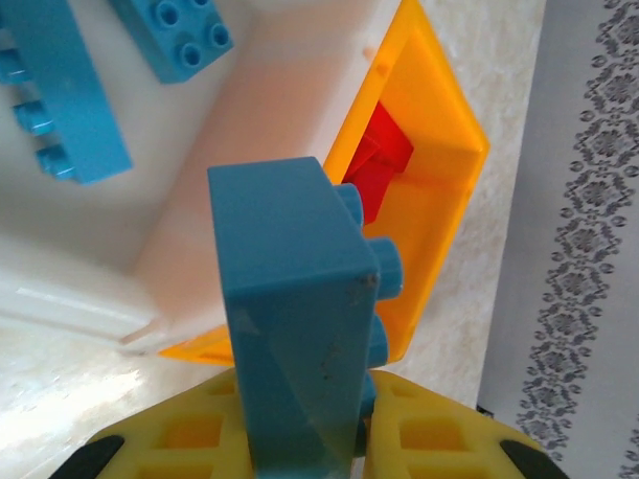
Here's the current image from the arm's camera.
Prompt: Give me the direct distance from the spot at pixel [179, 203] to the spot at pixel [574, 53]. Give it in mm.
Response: 514 millimeters

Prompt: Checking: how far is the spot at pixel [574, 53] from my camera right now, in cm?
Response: 48.8 centimeters

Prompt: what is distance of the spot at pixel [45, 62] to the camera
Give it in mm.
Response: 122 millimeters

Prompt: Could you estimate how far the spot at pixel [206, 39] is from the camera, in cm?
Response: 16.7 centimeters

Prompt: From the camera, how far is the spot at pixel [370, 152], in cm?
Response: 22.8 centimeters

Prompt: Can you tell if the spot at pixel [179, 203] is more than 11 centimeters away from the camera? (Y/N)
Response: Y

